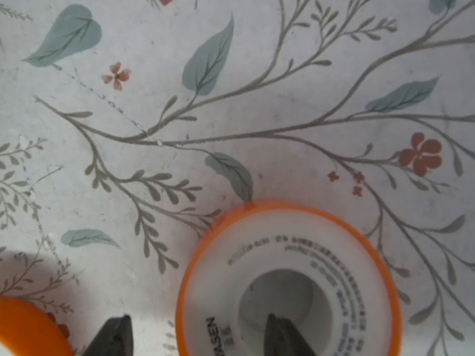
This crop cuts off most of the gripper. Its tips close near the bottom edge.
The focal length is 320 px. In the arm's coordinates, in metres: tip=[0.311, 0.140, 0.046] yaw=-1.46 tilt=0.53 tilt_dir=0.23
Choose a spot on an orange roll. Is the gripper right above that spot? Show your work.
Orange roll: pixel (355, 297)
Spot straight below the gripper: (199, 329)
Error right in the picture: about 0.047 m
Error up in the picture: about 0.011 m
Picture right, in the arm's axes = (cos(yaw), sin(yaw)) = (cos(-1.46), sin(-1.46)) = (0.111, -0.994)
Picture up, in the arm's axes = (-sin(yaw), cos(yaw)) = (0.994, 0.111)
Move = error right * picture right + error up * picture up = 0.047 * (0.111, -0.994) + 0.011 * (0.994, 0.111) = (0.016, -0.045) m
Target = tip + move = (0.311, 0.140) + (0.016, -0.045) = (0.327, 0.095) m
Distance to move = sqrt(0.016^2 + (-0.045)^2) = 0.048 m
Lined up (within 0.02 m)? 0.048 >= 0.02, so no
